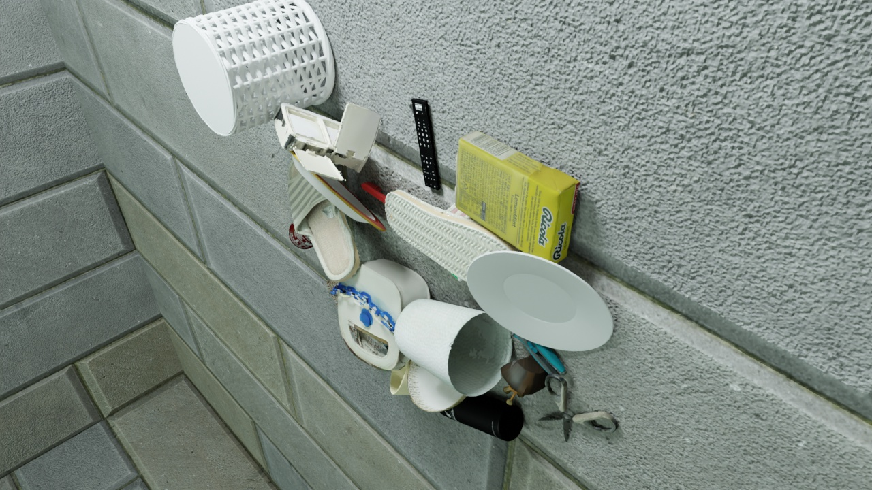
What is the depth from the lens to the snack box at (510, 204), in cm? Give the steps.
Edge pixels: (456, 169), (572, 226)
True span across the line of sight ≈ 16.8 cm
Span in the image = √((572 − 456)² + (226 − 169)²) = 129 px
Focal length ≈ 630 px
Depth = focal length × true span ÷ span in the image = 630 × 16.8 ÷ 129 = 82.0 cm
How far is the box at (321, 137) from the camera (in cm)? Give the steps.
Edge pixels: (274, 123), (380, 123)
True span across the line of sight ≈ 16.2 cm
Span in the image = 380 − 274 = 106 px
Depth = focal length × true span ÷ span in the image = 630 × 16.2 ÷ 106 = 96.3 cm
